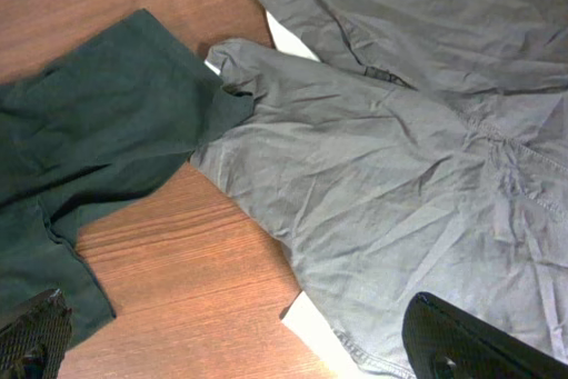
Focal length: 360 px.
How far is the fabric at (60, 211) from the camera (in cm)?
46.0
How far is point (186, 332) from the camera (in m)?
0.42
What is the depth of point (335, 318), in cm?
36.3
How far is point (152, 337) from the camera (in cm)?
42.6
